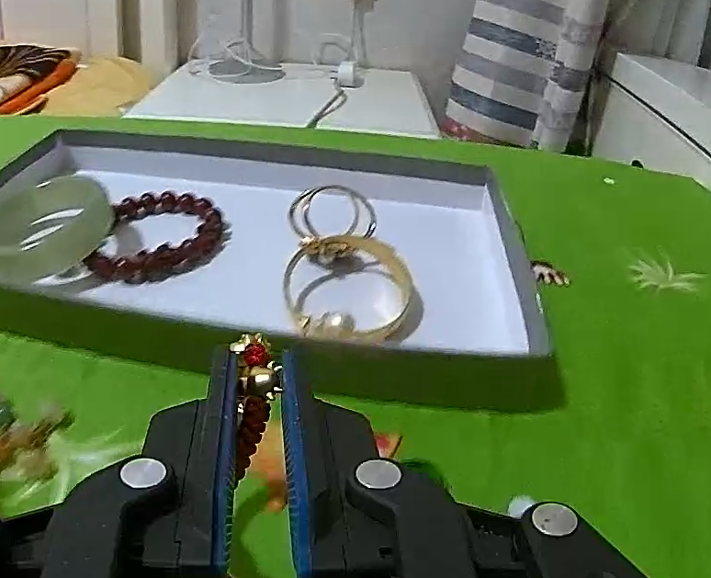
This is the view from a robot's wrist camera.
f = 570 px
### What's the front-to-back distance from the spot at (198, 484) to the spot at (287, 109), relative to the camera? (in cm) Roughly is fine.
Approx. 83 cm.

### What's the front-to-back distance from the spot at (541, 458) to the spot at (293, 72), relative to the camera? (in cm) Roughly is fine.
Approx. 89 cm.

### What's the front-to-back distance from the spot at (146, 182) to the spot at (332, 12), relative to the camera? (in cm) Roughly is fine.
Approx. 76 cm.

